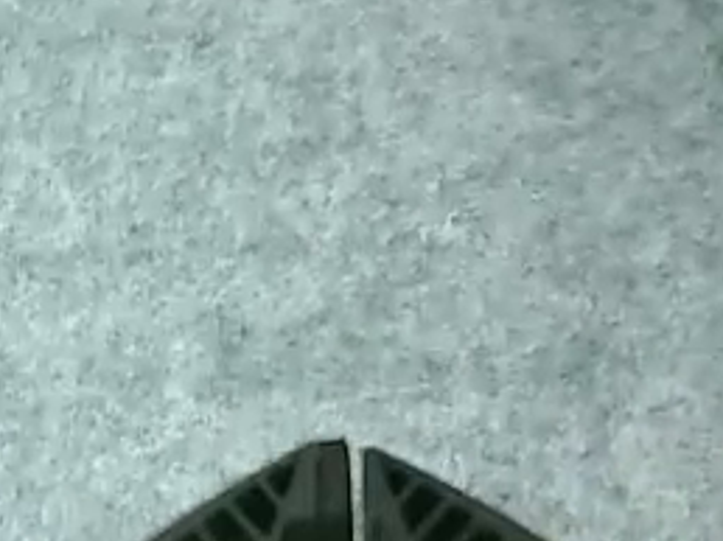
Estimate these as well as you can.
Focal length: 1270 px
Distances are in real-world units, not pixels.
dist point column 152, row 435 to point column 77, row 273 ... 0.03 metres
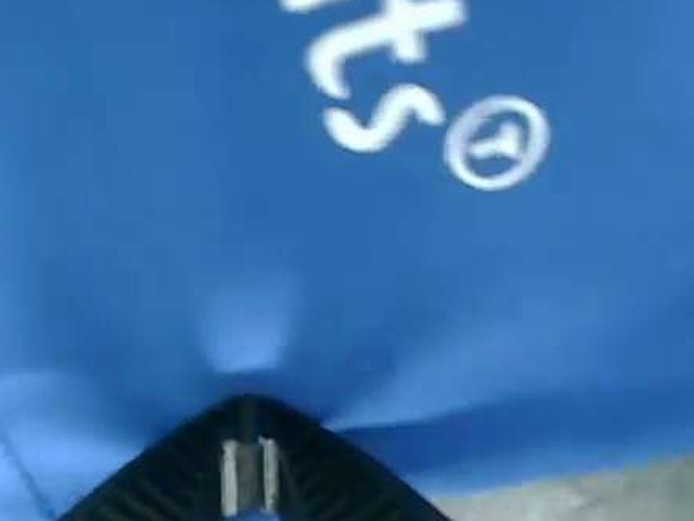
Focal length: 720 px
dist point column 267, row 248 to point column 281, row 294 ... 0.01 metres
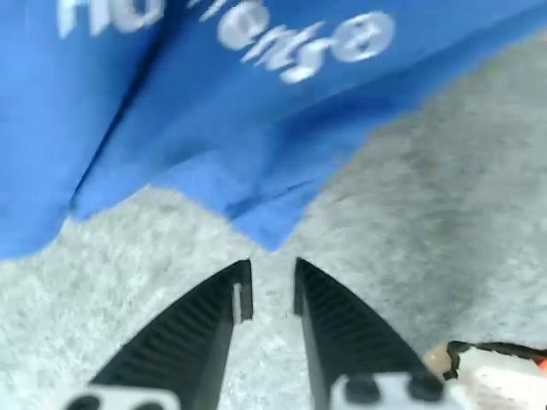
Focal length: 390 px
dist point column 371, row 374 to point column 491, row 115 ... 0.12 metres
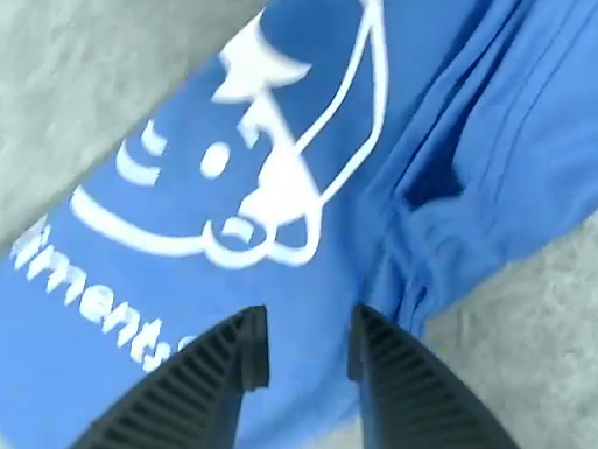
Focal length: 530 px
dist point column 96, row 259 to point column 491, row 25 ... 0.17 metres
